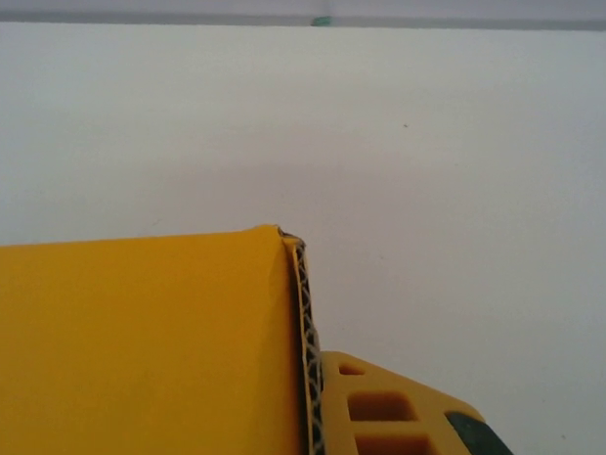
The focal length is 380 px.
From the look of it, point (391, 230) is 0.235 meters from the camera.
Of the pair point (379, 229) and point (385, 340), the one farther out is point (379, 229).
Measured from the camera, point (371, 10) is 0.364 meters away.
